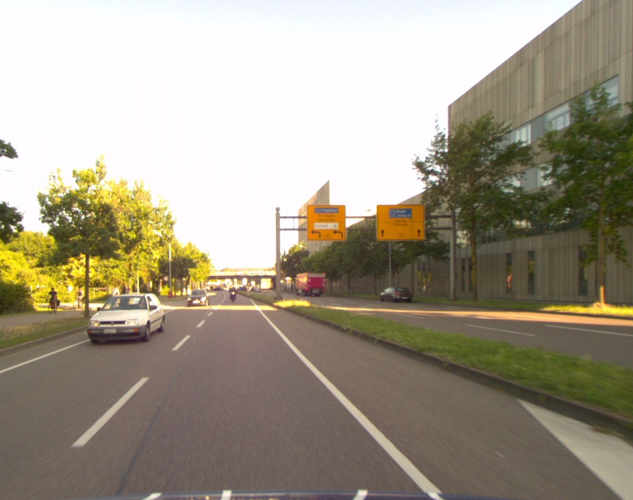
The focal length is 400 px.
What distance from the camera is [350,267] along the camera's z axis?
201ft

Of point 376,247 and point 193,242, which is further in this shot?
point 193,242

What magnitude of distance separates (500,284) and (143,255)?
3277 centimetres

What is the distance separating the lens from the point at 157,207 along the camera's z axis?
2953 centimetres

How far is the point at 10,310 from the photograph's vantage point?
76.8 ft

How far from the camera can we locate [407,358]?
8463 millimetres

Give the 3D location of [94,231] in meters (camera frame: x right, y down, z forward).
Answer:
(-10.53, -0.97, 17.41)

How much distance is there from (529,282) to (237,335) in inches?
1283

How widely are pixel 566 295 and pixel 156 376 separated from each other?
3521 cm

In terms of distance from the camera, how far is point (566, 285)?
35.2m

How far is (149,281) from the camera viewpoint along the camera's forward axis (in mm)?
66634

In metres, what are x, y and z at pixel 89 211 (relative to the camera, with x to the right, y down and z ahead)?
(-11.18, -1.99, 18.06)

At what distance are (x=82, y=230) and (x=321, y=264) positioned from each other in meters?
56.1

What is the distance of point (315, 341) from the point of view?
38.2 ft

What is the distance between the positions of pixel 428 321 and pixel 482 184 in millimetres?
21509

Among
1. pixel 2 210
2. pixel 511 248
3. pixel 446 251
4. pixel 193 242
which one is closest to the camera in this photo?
pixel 2 210

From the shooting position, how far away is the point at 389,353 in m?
9.28

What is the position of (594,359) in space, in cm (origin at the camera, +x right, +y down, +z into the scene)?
(562, 236, 974)

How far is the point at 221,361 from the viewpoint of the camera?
839 centimetres

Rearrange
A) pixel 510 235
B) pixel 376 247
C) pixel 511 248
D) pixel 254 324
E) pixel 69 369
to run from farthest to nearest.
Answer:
pixel 376 247 → pixel 511 248 → pixel 510 235 → pixel 254 324 → pixel 69 369

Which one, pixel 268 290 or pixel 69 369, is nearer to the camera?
pixel 69 369

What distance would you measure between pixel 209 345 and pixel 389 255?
35.5 meters

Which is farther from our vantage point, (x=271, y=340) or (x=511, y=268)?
(x=511, y=268)
